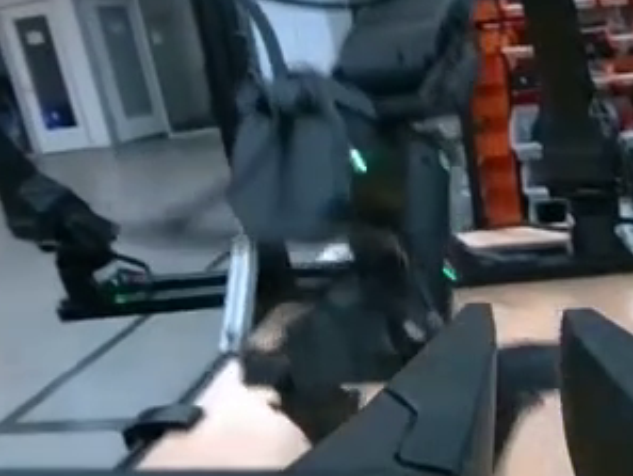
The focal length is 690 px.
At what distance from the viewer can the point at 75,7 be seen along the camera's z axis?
17.474 ft

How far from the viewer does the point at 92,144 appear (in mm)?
5549

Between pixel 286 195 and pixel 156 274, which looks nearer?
pixel 286 195

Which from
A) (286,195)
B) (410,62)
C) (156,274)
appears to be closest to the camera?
(286,195)

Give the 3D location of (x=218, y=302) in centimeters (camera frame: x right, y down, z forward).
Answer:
(-10.6, 7.3, 83.1)

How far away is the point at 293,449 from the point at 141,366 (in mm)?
2486

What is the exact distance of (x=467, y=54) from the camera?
354 millimetres

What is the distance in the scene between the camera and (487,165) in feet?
8.958

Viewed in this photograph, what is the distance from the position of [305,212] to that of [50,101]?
5.632 meters

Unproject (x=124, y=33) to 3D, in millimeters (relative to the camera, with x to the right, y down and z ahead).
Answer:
(-1359, -1500, 5335)

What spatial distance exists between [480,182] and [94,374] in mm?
1686

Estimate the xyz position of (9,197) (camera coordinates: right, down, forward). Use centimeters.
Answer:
(-31.1, -4.3, 78.9)

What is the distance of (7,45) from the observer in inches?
216.00

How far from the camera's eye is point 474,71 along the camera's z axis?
0.357 metres

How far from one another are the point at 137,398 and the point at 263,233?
2454 mm

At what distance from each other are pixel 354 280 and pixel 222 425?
0.966 feet

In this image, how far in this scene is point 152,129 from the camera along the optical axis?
18.084ft

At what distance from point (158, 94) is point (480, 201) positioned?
3344 millimetres

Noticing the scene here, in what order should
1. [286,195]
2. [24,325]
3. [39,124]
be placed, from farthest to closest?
1. [39,124]
2. [24,325]
3. [286,195]

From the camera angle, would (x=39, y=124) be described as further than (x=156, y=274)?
Yes

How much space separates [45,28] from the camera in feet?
17.734

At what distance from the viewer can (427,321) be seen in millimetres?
331

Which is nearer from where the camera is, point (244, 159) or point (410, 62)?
point (244, 159)
